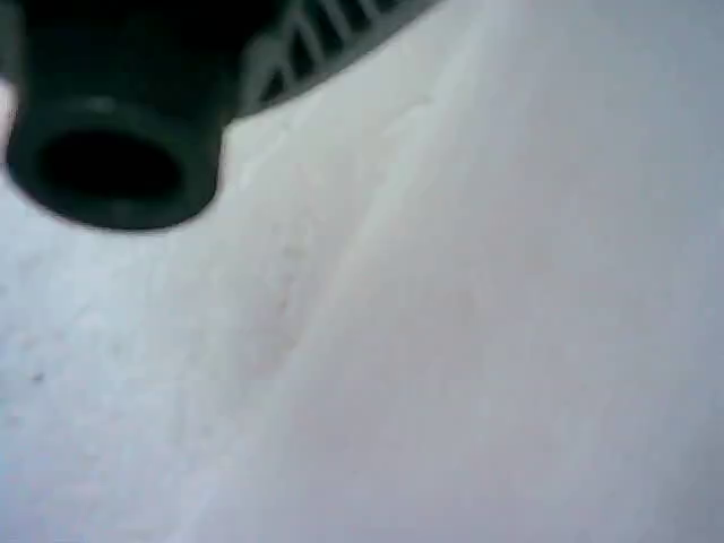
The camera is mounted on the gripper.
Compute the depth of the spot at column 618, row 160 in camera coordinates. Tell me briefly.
From the viewpoint of this photo, the spot at column 618, row 160 is 26.3 centimeters away.
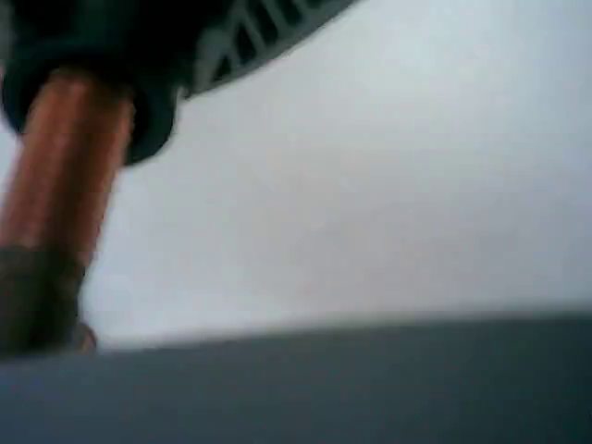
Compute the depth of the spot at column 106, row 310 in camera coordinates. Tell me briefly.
From the viewpoint of this photo, the spot at column 106, row 310 is 21.8 centimeters away.
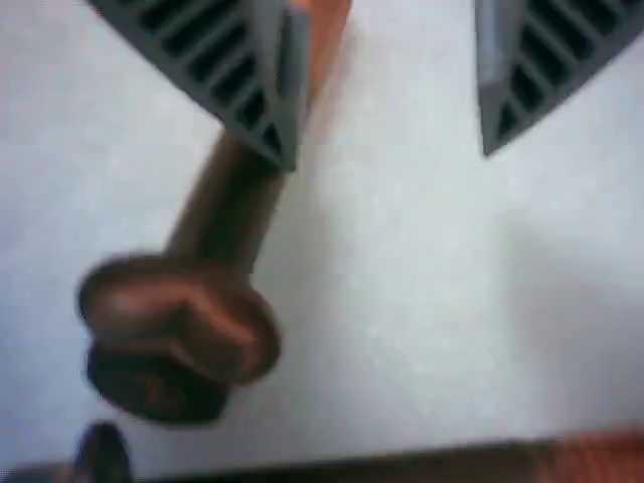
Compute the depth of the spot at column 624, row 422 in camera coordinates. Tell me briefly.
From the viewpoint of this photo, the spot at column 624, row 422 is 18.6 centimeters away.
